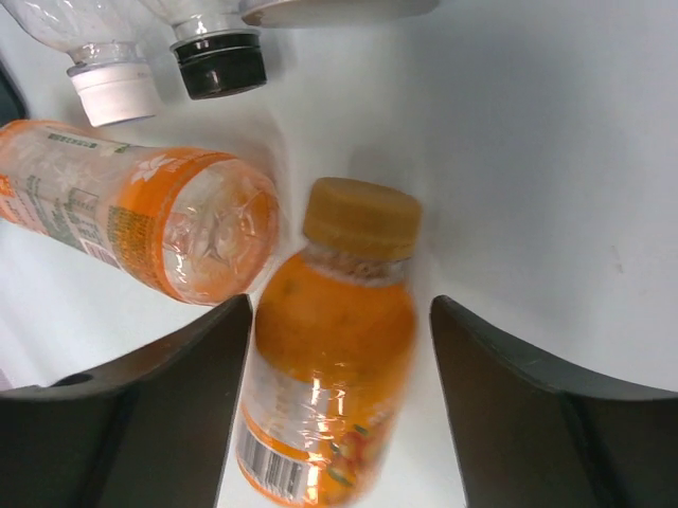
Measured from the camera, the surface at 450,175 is 6 inches away.
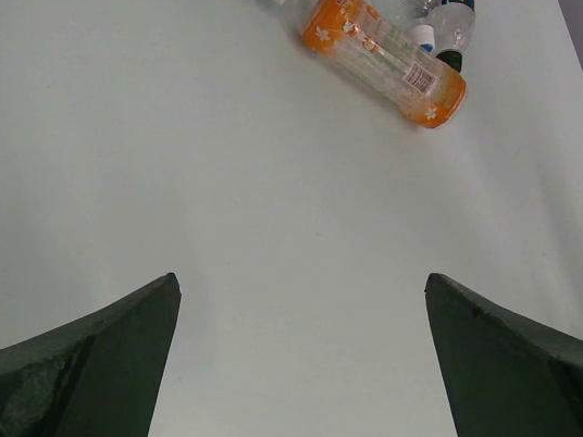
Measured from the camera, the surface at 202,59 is 15 inches away.
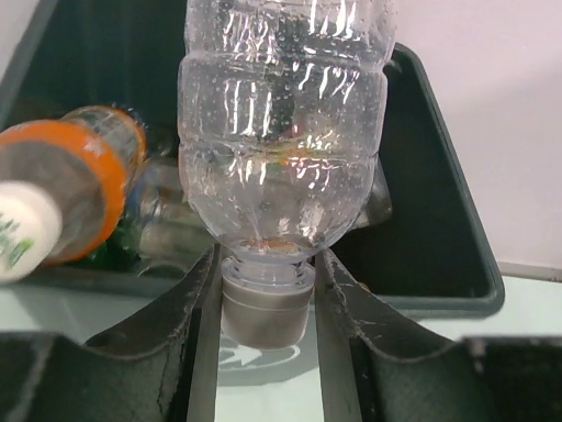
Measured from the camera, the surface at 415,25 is 16 inches away.
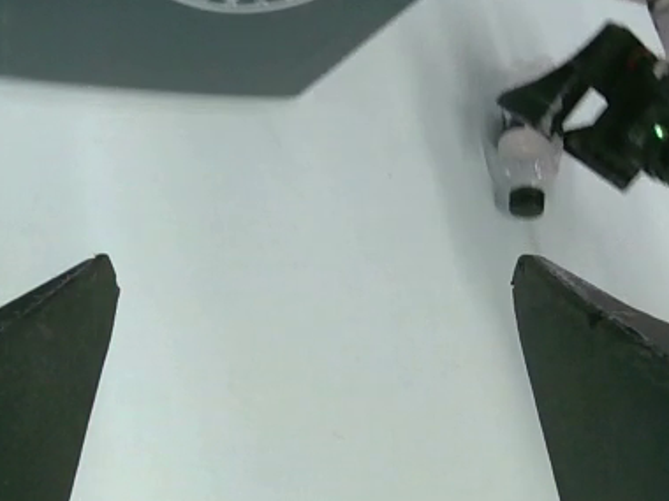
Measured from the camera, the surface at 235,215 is 19 inches away.
